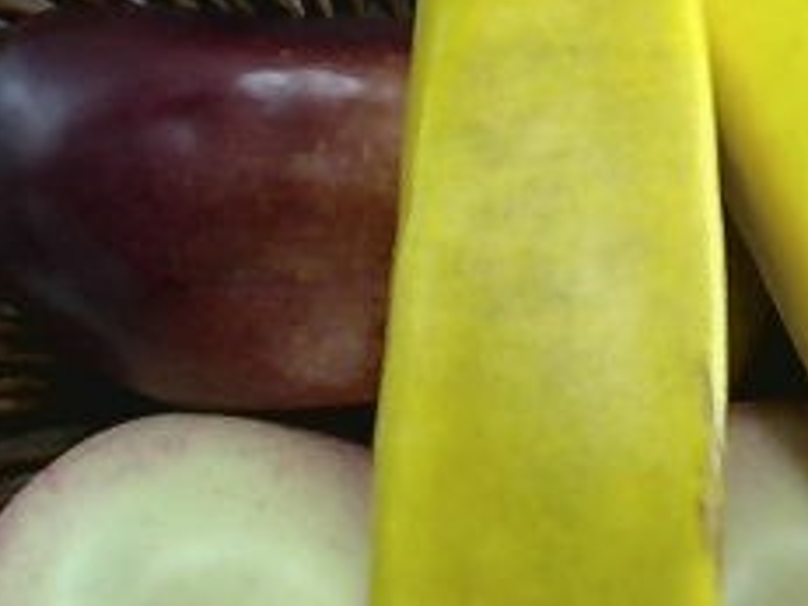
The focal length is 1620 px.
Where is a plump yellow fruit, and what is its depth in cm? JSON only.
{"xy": [550, 411], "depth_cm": 17.0}
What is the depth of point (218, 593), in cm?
20.8
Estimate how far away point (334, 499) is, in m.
0.217
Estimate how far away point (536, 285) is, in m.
0.175
